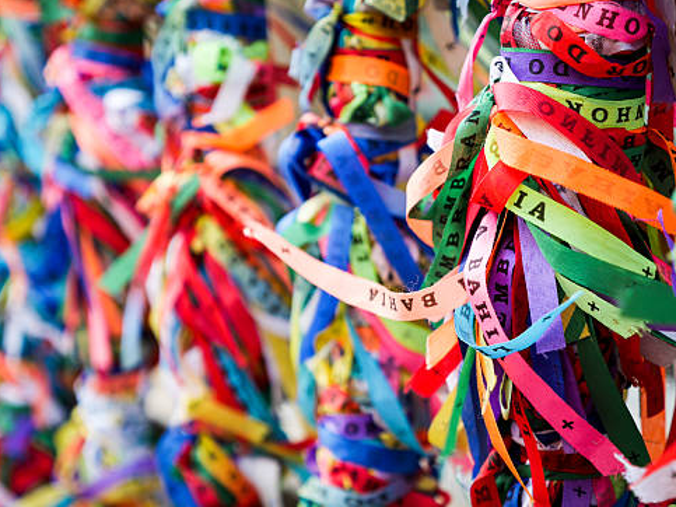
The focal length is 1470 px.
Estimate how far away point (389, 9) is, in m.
0.63
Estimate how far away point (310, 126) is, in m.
0.66
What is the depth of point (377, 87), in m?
0.65
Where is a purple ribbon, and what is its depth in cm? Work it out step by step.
Location: (560, 72)
Opposite edges: (501, 53), (643, 87)
Size in the image = sqrt((643 - 501)^2 + (87 - 53)^2) = 146 px
Actual size ≈ 5.2 cm
Depth = focal length * actual size / size in the image = 1470 * 5.2 / 146 = 52.4 cm
